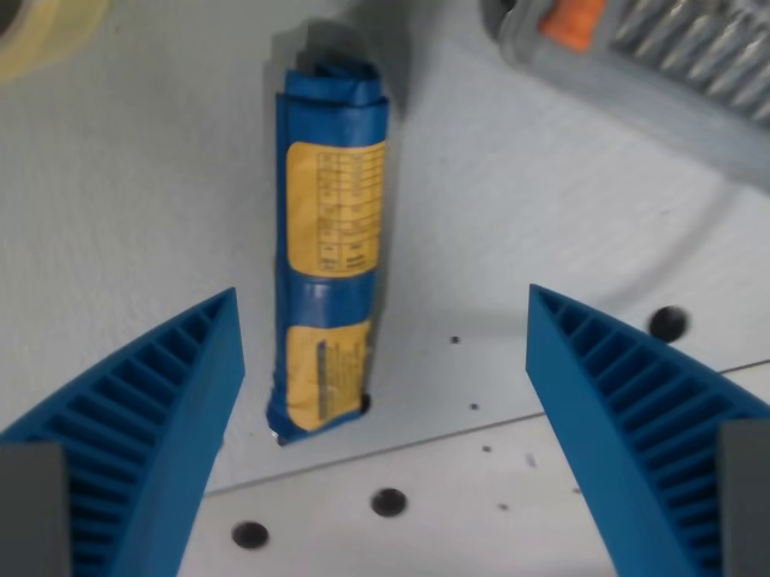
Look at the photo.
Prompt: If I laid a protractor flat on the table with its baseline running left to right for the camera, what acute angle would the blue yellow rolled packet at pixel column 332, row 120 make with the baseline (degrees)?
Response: 84 deg

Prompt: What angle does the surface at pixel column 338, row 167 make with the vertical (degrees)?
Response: 86 deg

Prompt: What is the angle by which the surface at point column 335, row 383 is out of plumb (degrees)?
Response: 70 deg

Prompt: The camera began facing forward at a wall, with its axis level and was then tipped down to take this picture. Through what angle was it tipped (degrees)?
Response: 63 deg

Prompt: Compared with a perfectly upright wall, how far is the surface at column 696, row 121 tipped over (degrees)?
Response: 87 deg

